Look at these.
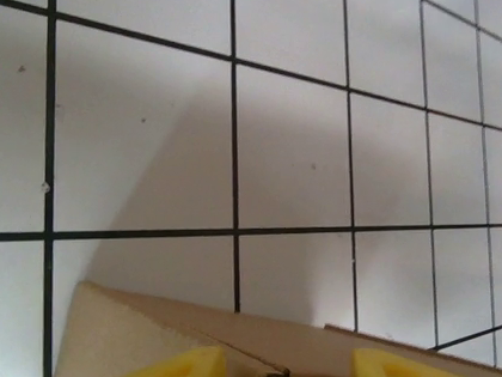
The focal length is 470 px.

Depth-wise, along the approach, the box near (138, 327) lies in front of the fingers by 4.3 cm.
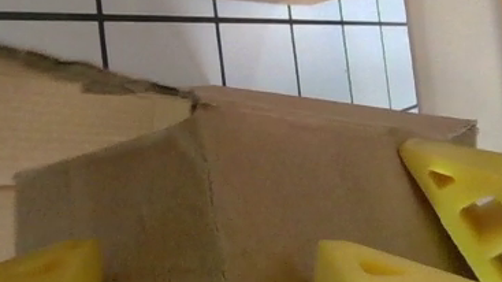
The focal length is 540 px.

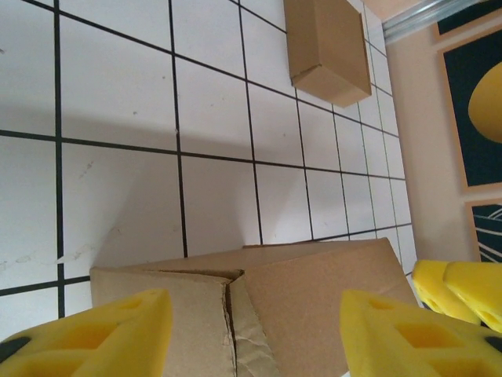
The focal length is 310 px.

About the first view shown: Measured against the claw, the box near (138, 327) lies left.
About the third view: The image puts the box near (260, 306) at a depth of 12.3 cm.
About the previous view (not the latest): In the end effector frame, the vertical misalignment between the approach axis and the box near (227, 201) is 1.3 cm up.
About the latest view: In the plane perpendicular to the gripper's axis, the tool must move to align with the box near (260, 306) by 0.3 cm right and 2.4 cm down.
